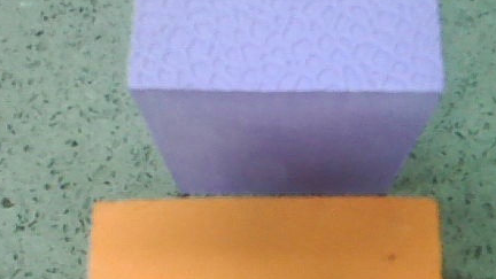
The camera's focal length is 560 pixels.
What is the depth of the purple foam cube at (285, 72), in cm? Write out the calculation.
Real size ≈ 5.9 cm
Endpoints: (129, 72), (443, 72)
Apparent size = 443 − 129 = 314 px
Depth = focal length × real size ÷ apparent size = 560 × 5.9 ÷ 314 = 10.5 cm
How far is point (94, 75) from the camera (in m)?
0.174
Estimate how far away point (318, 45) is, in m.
0.108
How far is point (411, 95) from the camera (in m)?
0.107
